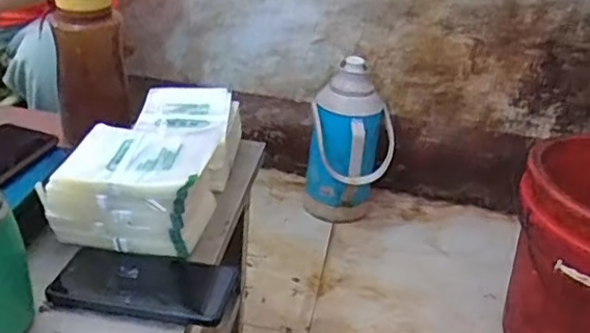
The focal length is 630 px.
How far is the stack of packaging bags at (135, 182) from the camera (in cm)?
73.8
